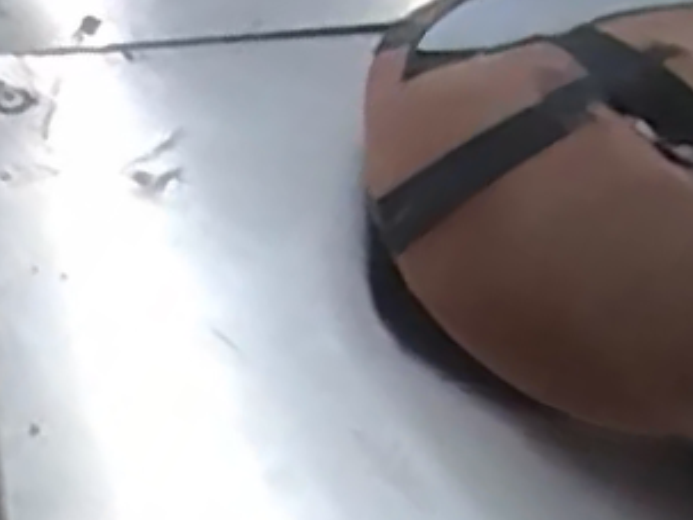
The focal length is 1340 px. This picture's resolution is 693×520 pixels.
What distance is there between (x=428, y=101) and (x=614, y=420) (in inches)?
4.02

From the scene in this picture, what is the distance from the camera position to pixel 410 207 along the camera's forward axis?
13.73 inches

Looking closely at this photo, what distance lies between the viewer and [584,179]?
0.33 metres

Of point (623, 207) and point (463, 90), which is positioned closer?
point (623, 207)

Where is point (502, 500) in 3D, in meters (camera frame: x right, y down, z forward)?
(0.040, 0.061, 0.343)

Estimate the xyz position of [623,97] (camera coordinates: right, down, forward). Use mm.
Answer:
(70, -41, 339)

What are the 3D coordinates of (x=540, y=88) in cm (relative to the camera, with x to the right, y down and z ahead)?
(5.2, -4.6, 35.7)

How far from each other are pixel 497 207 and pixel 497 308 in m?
0.03

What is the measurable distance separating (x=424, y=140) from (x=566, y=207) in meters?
0.05

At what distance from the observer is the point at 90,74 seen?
0.42 metres

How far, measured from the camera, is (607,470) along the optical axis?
33.0cm

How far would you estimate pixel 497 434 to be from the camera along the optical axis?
0.34 meters

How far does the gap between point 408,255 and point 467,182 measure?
25mm

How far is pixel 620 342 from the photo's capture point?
1.025 ft

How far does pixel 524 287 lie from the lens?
0.33 metres

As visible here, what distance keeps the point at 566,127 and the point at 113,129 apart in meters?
0.15

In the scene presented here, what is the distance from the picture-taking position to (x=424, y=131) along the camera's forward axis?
0.36 meters

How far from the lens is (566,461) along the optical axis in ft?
1.09

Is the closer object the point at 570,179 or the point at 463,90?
the point at 570,179

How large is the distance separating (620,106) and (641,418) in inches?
3.07
